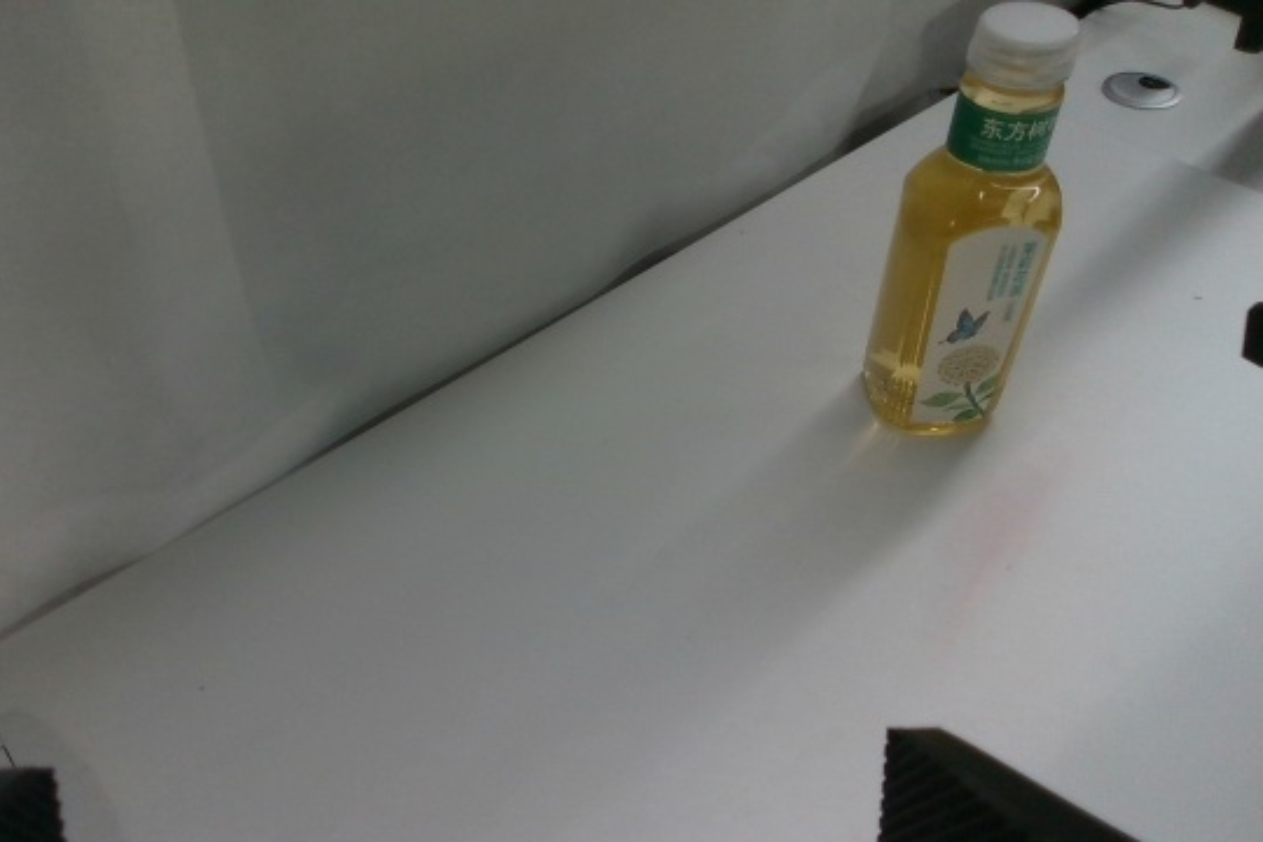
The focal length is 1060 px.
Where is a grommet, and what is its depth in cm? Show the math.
Position in the image: (1140, 87)
Edges: (1102, 90), (1179, 90)
Size in pixels = 1179 - 1102 = 77 px
Real size ≈ 5.0 cm
Distance = focal length × real size / size in pixels = 1060 × 5.0 / 77 = 68.8 cm
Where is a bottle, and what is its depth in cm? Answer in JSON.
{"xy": [967, 258], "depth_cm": 45.1}
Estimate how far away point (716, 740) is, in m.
0.41
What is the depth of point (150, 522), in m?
0.49
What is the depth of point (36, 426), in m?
0.42
